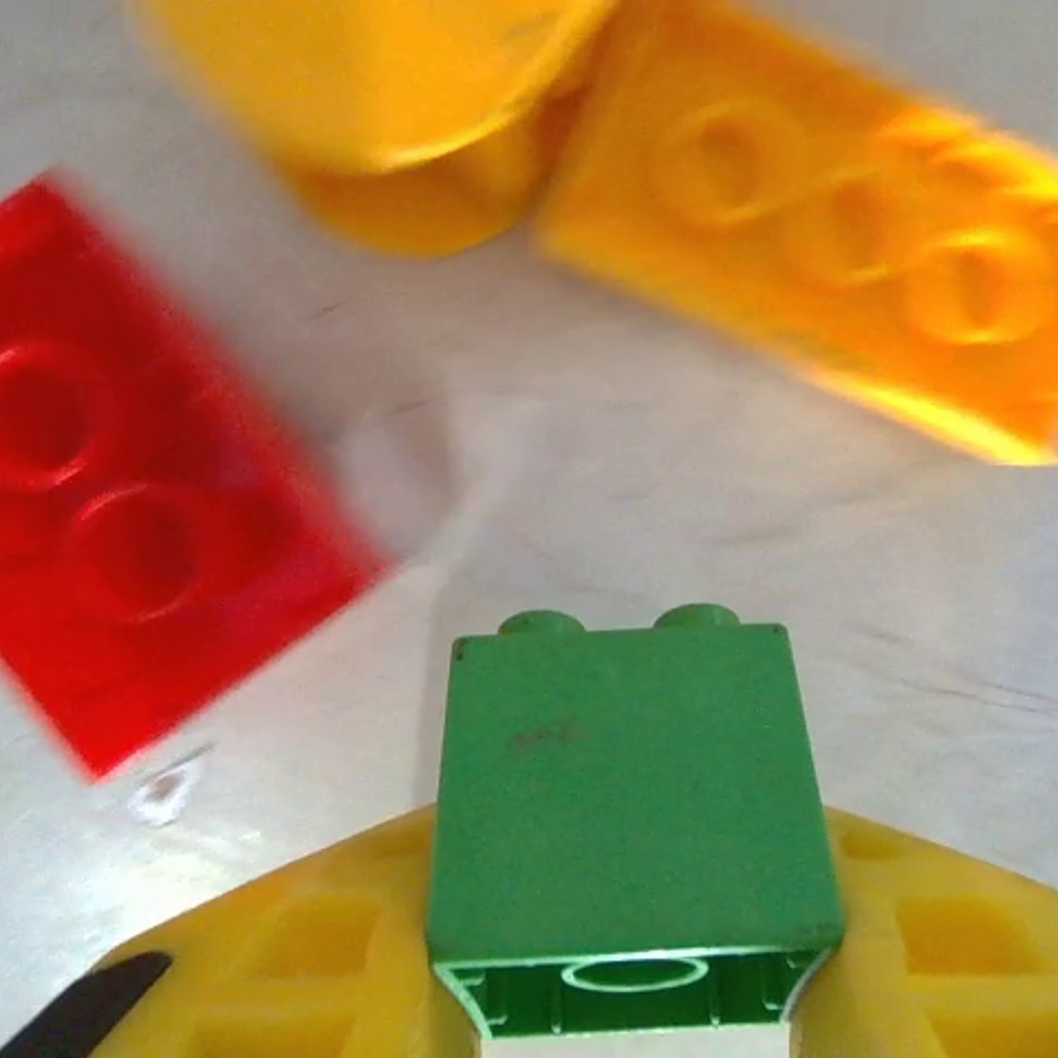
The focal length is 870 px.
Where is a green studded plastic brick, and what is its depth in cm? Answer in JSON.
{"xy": [635, 871], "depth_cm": 6.7}
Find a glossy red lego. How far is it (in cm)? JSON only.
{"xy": [137, 538], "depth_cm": 8.2}
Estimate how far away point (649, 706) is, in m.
0.077
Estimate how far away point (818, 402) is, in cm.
11.0
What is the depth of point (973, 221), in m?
0.099
